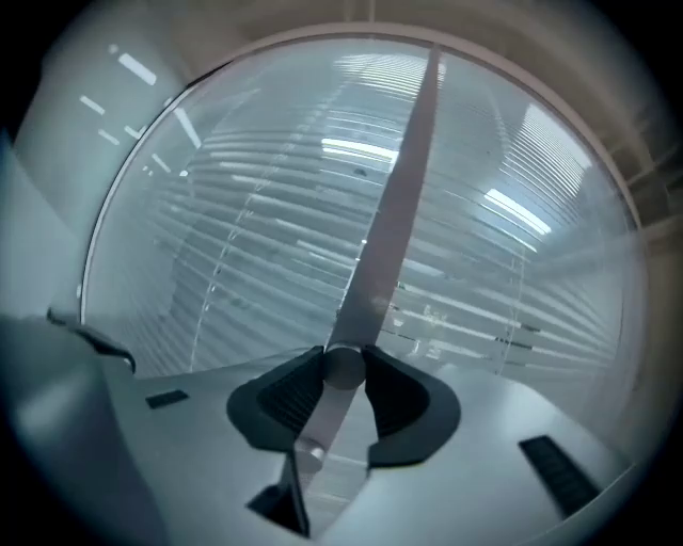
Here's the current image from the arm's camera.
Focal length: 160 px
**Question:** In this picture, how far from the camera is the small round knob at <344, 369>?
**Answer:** Approx. 4.1 in.

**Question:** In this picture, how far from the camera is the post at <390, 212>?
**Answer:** Approx. 5.0 in.

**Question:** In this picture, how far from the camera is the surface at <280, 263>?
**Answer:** Approx. 6.5 in.

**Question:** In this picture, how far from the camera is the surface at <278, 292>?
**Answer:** Approx. 6.3 in.

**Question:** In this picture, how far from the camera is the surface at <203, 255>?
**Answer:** Approx. 6.7 in.

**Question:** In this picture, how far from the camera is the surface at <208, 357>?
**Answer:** Approx. 5.8 in.

